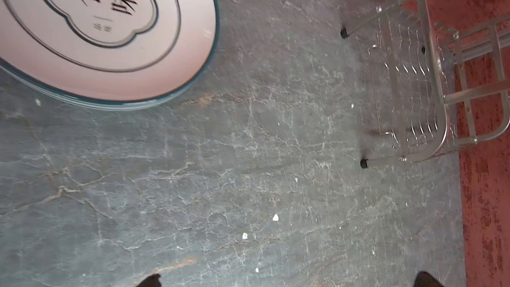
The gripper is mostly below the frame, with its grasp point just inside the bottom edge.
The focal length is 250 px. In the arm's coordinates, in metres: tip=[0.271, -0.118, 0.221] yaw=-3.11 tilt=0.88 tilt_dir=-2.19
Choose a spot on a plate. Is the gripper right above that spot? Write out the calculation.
Plate: at (85, 4)
Where the gripper would land: (166, 228)
Offset right in the picture ~ -0.088 m
Offset up in the picture ~ 0.189 m
Picture right, in the arm's axes = (cos(yaw), sin(yaw)) = (cos(-3.11), sin(-3.11)) = (-1.000, -0.032)
Picture up, in the arm's axes = (-sin(yaw), cos(yaw)) = (0.032, -1.000)
Move = offset right * picture right + offset up * picture up = -0.088 * (-1.000, -0.032) + 0.189 * (0.032, -1.000) = (0.094, -0.186) m
Target = tip + move = (0.271, -0.118) + (0.094, -0.186) = (0.365, -0.304) m
Distance to move = sqrt(0.094**2 + (-0.186)**2) = 0.208 m
Lined up (within 0.02 m)? 0.208 >= 0.02, so no
